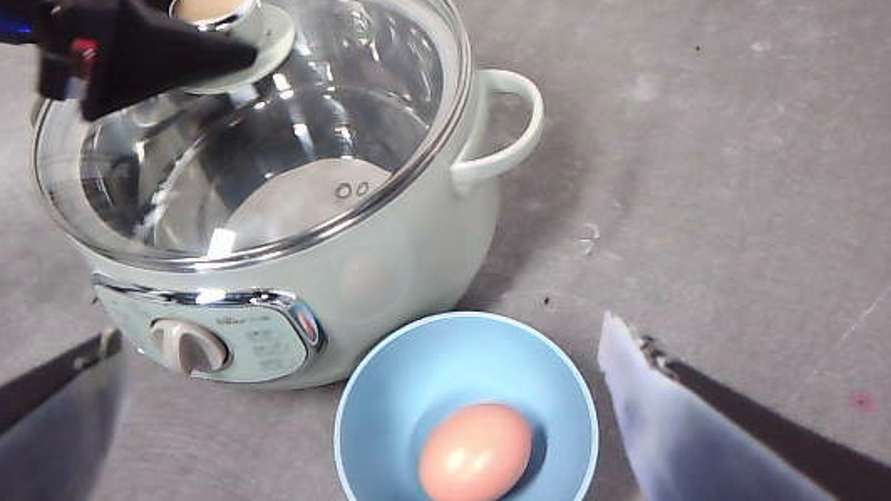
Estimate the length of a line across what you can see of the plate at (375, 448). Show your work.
Actual span ≈ 12.1 cm
Edge pixels: (334, 439), (600, 439)
Apparent span = 600 - 334 = 266 px
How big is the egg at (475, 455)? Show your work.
Actual span ≈ 5.8 cm
Edge pixels: (432, 499), (518, 413)
Apparent span = √((518 - 432)² + (499 - 413)²) = 122 px
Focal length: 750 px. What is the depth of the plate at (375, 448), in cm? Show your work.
Depth = focal length × actual span / apparent span = 750 × 12.1 / 266 = 34.1 cm
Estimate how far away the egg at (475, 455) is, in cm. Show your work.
Depth = focal length × actual span / apparent span = 750 × 5.8 / 122 = 35.7 cm
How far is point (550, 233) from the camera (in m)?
0.471
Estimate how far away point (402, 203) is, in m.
0.345
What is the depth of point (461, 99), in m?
0.370
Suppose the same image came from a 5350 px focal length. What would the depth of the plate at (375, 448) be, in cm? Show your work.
Depth = focal length × actual span / apparent span = 5350 × 12.1 / 266 = 243.4 cm
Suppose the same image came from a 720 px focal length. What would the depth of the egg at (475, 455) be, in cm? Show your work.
Depth = focal length × actual span / apparent span = 720 × 5.8 / 122 = 34.2 cm
